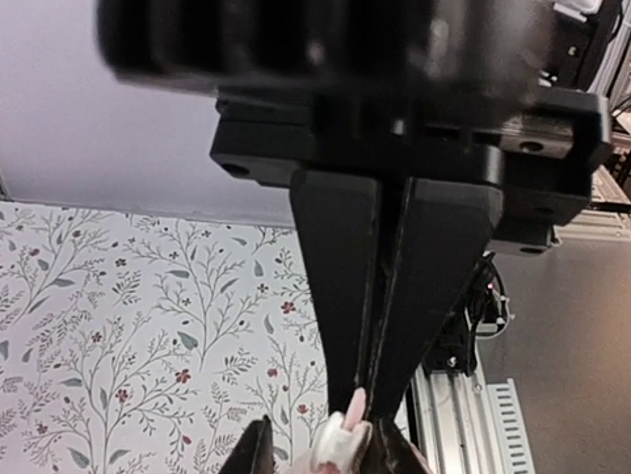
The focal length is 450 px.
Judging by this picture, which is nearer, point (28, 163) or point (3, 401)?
point (3, 401)

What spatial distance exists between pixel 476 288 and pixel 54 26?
70.3 cm

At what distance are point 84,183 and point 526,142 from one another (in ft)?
2.479

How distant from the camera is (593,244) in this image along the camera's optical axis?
0.706 meters

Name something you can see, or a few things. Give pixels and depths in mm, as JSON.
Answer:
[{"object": "grey bench", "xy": [601, 387], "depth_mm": 498}]

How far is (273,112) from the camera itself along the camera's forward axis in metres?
0.103

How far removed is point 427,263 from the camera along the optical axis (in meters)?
0.092

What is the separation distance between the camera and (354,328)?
98 millimetres

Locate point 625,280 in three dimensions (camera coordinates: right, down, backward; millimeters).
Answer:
(536, 83, -647)

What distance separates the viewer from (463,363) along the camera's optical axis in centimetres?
51.2

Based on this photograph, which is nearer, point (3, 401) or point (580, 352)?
point (3, 401)

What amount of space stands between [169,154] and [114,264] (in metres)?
0.193

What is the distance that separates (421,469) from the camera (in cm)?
7.2

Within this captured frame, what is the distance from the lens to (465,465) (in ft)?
1.408

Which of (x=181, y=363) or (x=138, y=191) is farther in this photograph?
(x=138, y=191)

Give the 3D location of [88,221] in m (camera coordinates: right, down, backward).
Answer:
(-0.361, -0.021, -0.651)

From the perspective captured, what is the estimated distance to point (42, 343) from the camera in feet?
1.601

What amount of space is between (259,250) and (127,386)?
10.61 inches
